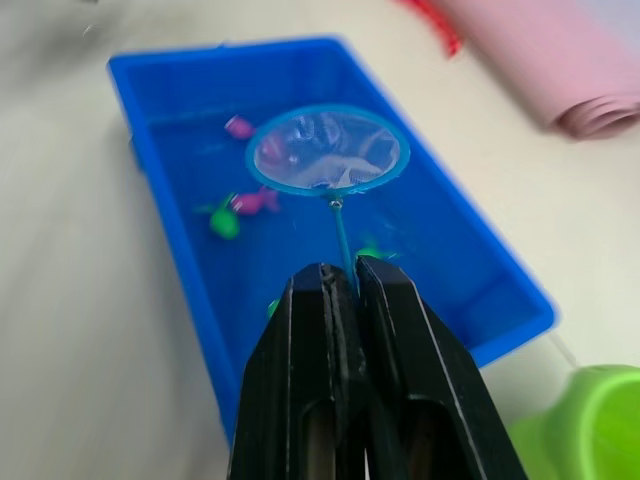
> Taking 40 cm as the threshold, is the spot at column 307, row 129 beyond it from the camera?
No
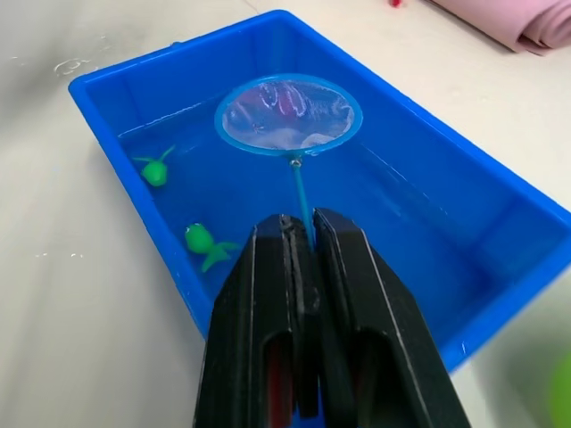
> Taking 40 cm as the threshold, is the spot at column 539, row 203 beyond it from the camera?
No
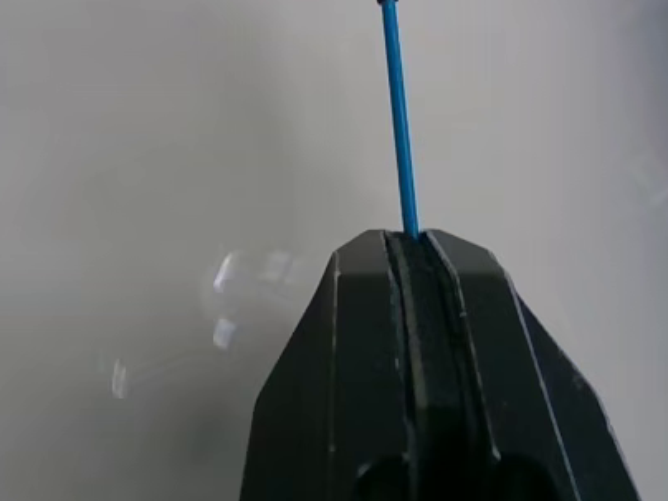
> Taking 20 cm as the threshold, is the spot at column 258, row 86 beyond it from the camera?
No
